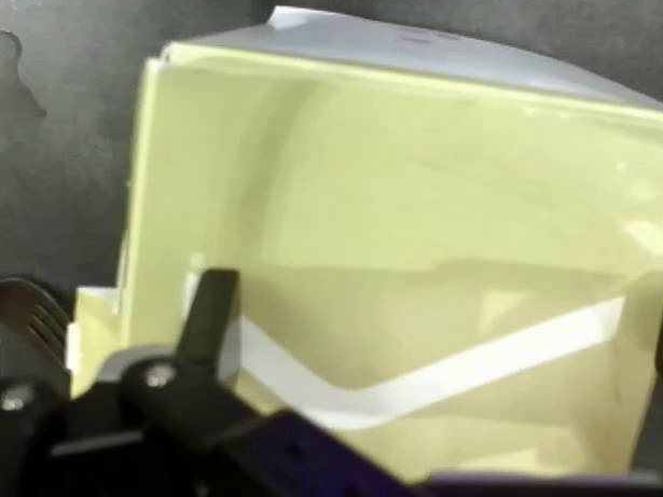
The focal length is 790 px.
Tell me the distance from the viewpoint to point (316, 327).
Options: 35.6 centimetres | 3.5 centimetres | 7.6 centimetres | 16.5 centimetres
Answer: 16.5 centimetres
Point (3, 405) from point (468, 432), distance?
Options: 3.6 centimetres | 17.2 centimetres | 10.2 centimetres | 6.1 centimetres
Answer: 10.2 centimetres
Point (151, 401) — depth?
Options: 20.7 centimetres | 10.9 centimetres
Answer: 10.9 centimetres
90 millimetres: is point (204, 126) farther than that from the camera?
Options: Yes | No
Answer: Yes
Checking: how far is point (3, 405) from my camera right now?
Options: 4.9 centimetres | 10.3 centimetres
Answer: 10.3 centimetres
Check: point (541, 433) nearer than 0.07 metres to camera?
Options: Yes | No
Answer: No
